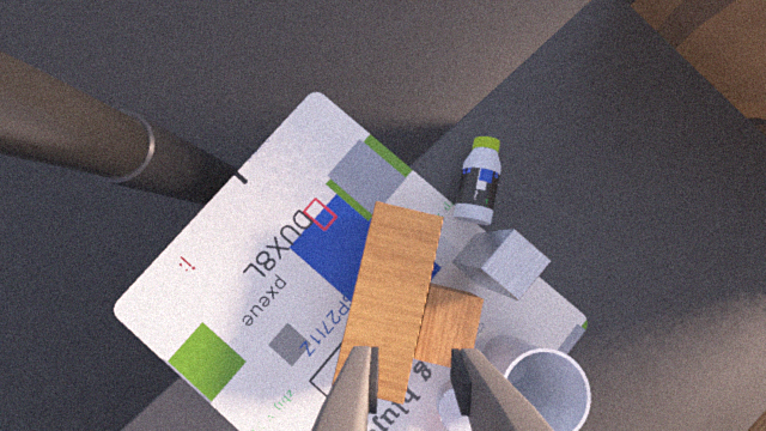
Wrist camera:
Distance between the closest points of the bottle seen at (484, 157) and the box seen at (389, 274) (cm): 2.7
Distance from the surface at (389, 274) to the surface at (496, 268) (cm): 9.4
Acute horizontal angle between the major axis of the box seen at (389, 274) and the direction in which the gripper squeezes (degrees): 78
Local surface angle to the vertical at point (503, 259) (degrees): 90
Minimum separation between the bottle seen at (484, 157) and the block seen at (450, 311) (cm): 8.1
